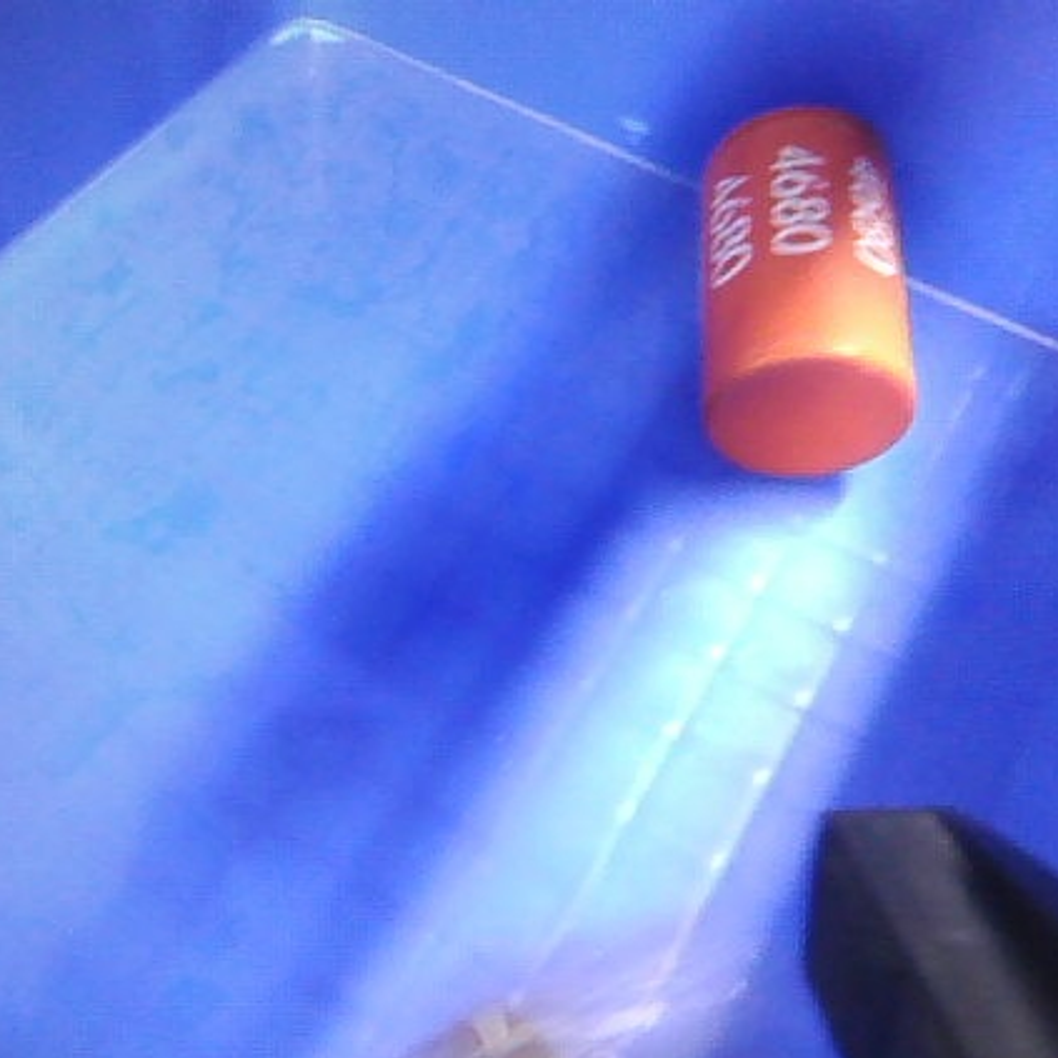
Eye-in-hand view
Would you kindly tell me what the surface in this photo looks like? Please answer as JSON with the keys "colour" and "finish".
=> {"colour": "blue", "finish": "glossy, with bright reflections"}
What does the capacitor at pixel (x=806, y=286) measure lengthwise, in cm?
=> 9.0
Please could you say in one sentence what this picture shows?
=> The picture shows a close view of an orange-red cylinder printed with "4680" on a shiny blue surface, with a dark, angular part at the lower right.
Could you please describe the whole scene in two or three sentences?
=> An orange-red cylinder with white "4680" markings lies on a glossy blue surface, across the edge of what looks like a clear, shiny sheet or panel. A bright, pale reflection with a faint grid pattern stretches below it. A dark, angular part, probably one of the gripper's fingers, is at the lower right, and a small beige shape is partly visible at the bottom edge.
